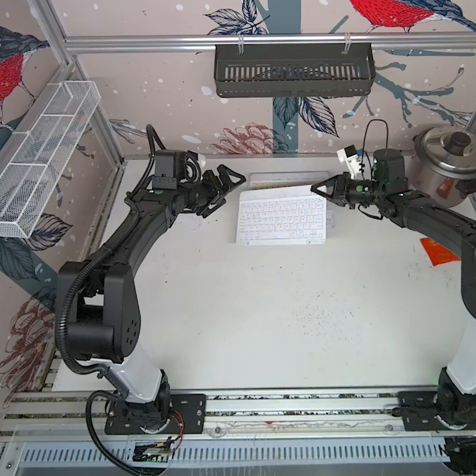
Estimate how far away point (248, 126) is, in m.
1.195
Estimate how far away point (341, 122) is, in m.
1.185
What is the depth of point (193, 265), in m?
0.974
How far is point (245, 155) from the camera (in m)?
1.279
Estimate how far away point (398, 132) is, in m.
1.234
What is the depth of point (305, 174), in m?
1.117
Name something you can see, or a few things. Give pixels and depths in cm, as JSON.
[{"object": "black hanging wire basket", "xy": [310, 68], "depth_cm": 107.8}]
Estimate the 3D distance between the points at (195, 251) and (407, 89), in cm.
79.1
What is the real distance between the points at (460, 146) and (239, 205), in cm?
61.6
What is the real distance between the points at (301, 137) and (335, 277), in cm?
50.2
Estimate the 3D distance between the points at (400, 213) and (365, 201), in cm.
11.8
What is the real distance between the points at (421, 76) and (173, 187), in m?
0.793
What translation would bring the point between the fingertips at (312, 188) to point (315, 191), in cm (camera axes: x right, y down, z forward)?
0.7, 0.7, -1.5
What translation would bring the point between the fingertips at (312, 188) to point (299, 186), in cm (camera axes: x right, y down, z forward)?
-3.1, -0.5, 0.2
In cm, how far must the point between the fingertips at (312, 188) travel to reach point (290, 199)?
6.0
